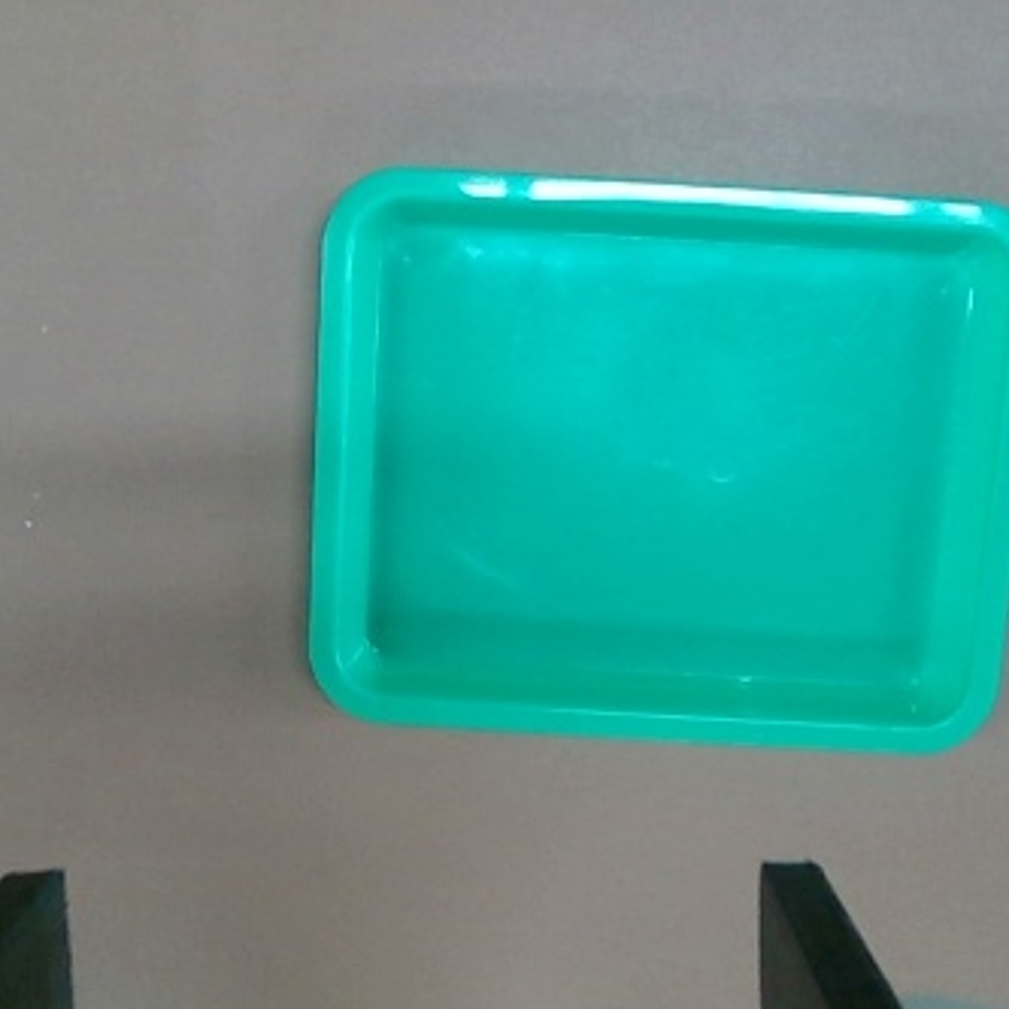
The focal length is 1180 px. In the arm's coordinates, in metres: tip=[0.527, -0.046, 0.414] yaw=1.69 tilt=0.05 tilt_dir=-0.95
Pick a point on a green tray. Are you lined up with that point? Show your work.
Green tray: pixel (671, 452)
Where the gripper would land: (496, 464)
Offset right in the picture ≈ 0.085 m
Offset up in the picture ≈ 0.005 m
Picture right, in the arm's axes = (cos(yaw), sin(yaw)) = (cos(1.69), sin(1.69)) = (-0.119, 0.993)
Picture up, in the arm's axes = (-sin(yaw), cos(yaw)) = (-0.993, -0.119)
Move = offset right × picture right + offset up × picture up = 0.085 × (-0.119, 0.993) + 0.005 × (-0.993, -0.119) = (-0.015, 0.084) m
Goal = tip + move = (0.527, -0.046) + (-0.015, 0.084) = (0.512, 0.038) m
Distance to move = √((-0.015)² + 0.084²) = 0.085 m
Lined up (within 0.02 m)? 0.085 ≥ 0.02, so no
